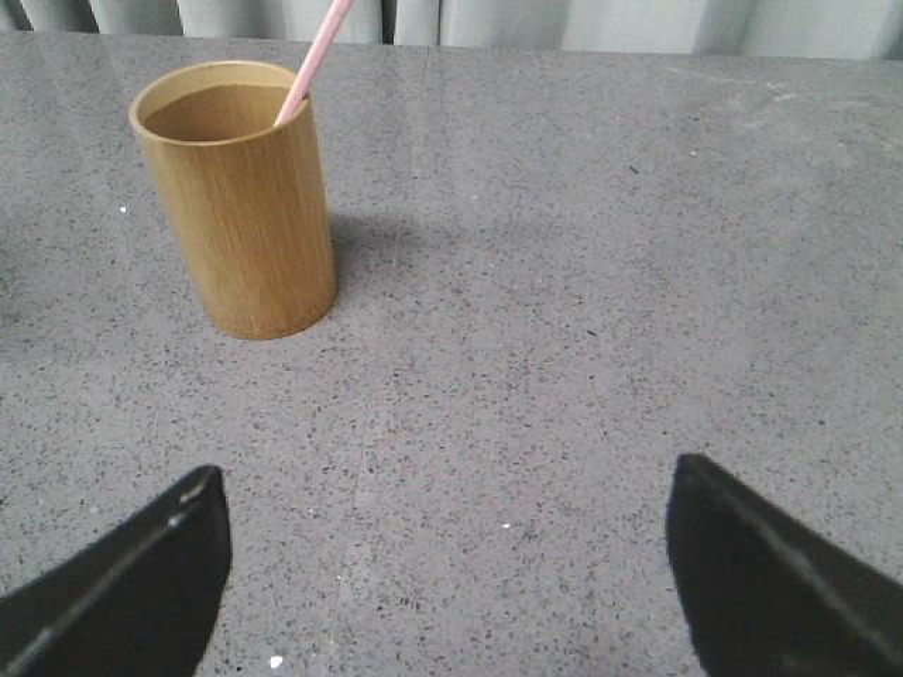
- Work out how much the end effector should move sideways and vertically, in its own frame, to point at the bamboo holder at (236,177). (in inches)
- left: 3.9 in, up: 0.9 in
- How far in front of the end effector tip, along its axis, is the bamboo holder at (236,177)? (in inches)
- 8.5 in
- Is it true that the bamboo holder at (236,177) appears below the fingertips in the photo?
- no
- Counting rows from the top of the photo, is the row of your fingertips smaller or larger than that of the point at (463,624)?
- smaller
